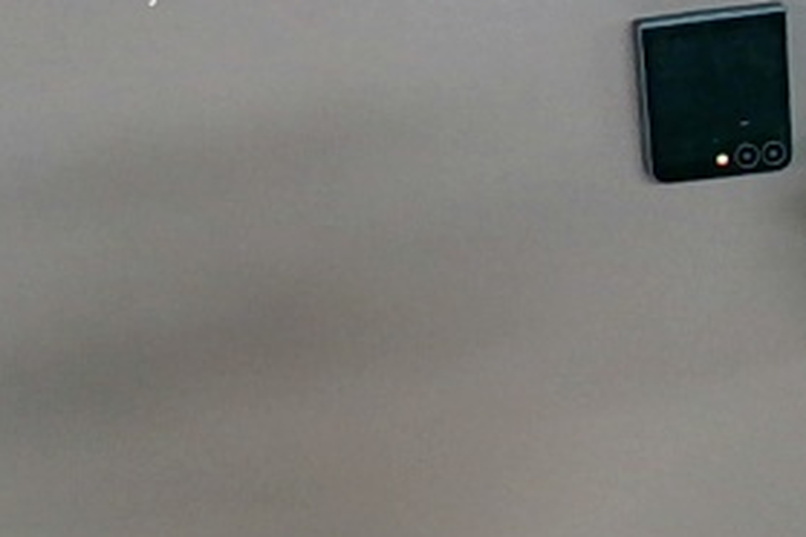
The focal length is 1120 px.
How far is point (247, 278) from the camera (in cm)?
59.1
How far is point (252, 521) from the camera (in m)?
0.624
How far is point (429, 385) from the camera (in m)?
0.601
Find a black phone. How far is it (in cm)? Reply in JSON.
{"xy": [712, 64], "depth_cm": 54.7}
